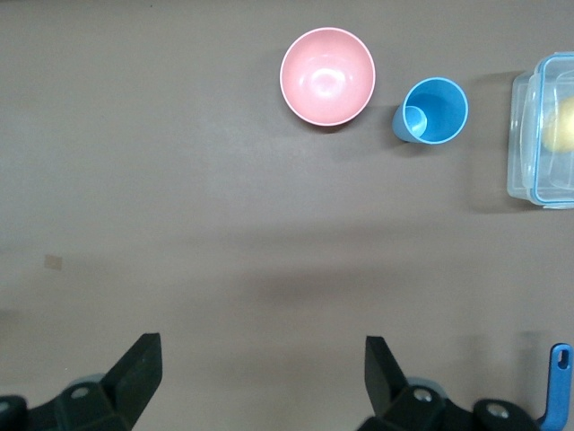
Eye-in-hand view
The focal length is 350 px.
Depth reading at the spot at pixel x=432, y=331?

The scene depth at the spot at pixel x=432, y=331 is 580 mm.

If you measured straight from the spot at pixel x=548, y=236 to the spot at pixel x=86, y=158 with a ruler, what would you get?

The real-world distance between the spot at pixel x=548, y=236 and the spot at pixel x=86, y=158 is approximately 762 mm.

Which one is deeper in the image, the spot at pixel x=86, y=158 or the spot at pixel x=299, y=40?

Of the spot at pixel x=299, y=40 and the spot at pixel x=86, y=158, the more remote from the camera is the spot at pixel x=86, y=158.

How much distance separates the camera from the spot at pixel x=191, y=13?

Relative to the camera, the spot at pixel x=191, y=13 sits at a depth of 534 mm.

